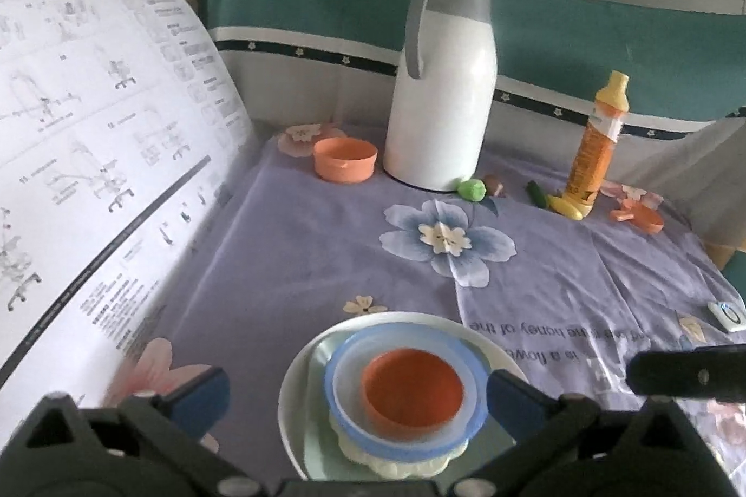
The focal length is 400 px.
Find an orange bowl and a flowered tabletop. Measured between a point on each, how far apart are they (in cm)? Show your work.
Orange bowl: pixel (412, 395), depth: about 25.7 cm
Flowered tabletop: pixel (299, 252), depth: about 42.5 cm
Offset across the image: about 14.3 cm
Depth offset = 42.5 - 25.7 = 16.8 cm
Distance = sqrt(offset across the image^2 + depth offset^2) = sqrt(14.3^2 + 16.8^2) = 22.1 cm
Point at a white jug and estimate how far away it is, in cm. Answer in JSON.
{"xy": [442, 89], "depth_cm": 48.4}
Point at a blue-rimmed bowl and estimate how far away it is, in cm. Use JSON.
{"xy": [407, 446], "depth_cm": 20.6}
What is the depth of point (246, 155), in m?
0.646
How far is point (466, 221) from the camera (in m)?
0.511
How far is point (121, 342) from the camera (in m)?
0.315
